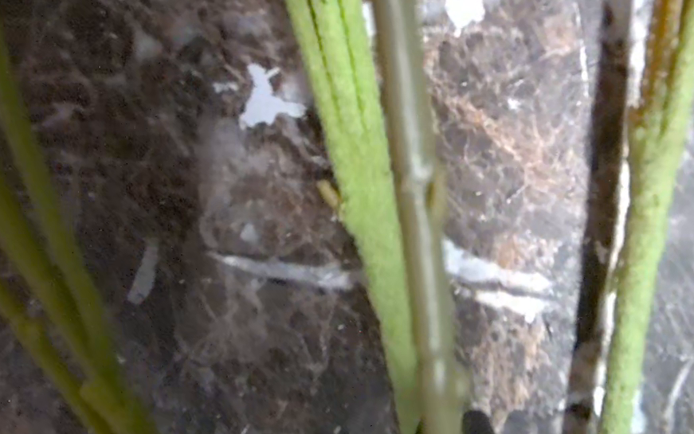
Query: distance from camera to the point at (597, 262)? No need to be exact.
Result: 11cm
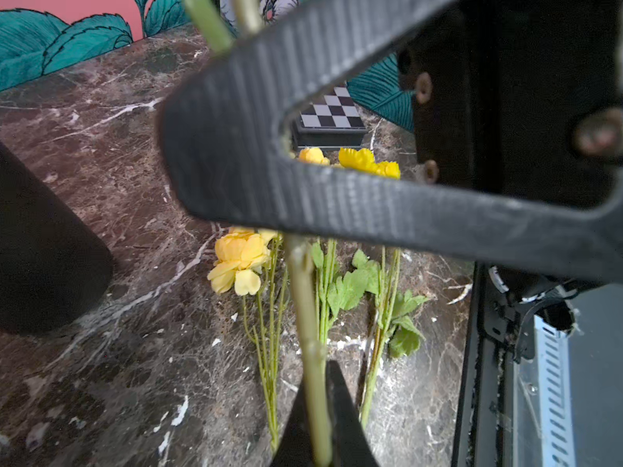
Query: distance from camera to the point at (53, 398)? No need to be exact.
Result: 23cm
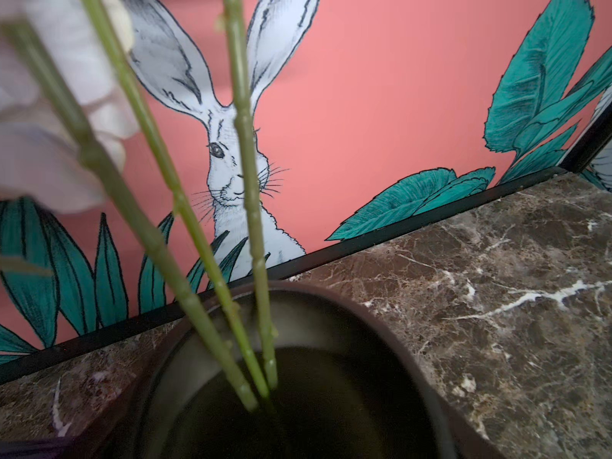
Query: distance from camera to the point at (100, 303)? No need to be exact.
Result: 26cm
